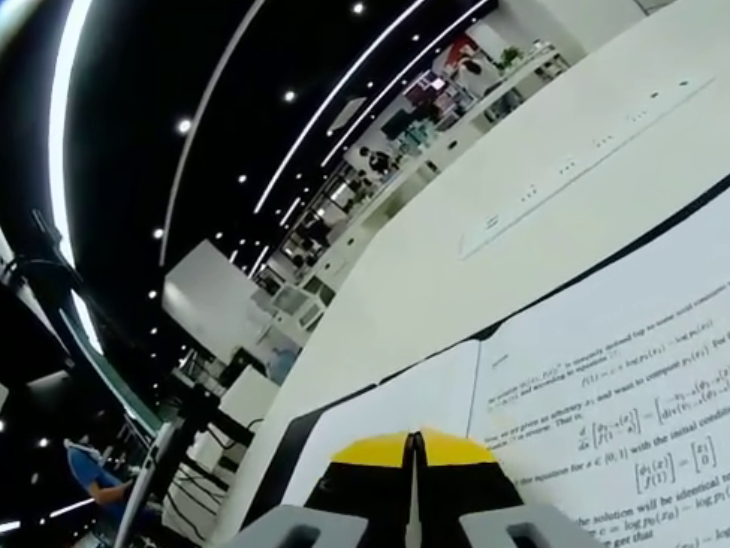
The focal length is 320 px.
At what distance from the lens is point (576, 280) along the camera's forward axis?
0.438ft

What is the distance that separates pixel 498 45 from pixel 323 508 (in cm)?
769.8

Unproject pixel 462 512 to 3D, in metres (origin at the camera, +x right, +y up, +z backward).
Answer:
(0.021, -0.056, -0.057)

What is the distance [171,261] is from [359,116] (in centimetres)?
421.6

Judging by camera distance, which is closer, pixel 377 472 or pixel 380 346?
pixel 377 472

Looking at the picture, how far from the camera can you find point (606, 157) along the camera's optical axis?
0.18 meters

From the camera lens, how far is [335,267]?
2773 millimetres

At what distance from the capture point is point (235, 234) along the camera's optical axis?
5.35m

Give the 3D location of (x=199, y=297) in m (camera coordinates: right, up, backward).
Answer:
(-2.435, -0.294, -4.185)

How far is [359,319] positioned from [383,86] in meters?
6.38

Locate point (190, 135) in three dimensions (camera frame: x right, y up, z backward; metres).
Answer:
(-1.747, 1.366, -2.563)

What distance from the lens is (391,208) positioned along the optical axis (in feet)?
9.76

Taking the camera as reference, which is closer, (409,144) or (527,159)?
(527,159)

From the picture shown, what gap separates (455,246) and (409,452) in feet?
0.88

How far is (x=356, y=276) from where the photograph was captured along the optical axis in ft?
2.51

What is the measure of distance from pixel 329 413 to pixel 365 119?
6.15 metres

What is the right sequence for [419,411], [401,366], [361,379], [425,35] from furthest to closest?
[425,35]
[361,379]
[401,366]
[419,411]

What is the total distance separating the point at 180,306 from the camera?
4.25 m

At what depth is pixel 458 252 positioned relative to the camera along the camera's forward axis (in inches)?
12.10

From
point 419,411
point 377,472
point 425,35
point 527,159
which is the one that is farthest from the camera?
point 425,35

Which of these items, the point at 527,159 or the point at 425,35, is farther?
the point at 425,35

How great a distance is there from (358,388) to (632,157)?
29.4cm

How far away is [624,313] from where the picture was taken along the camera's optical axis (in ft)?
0.28
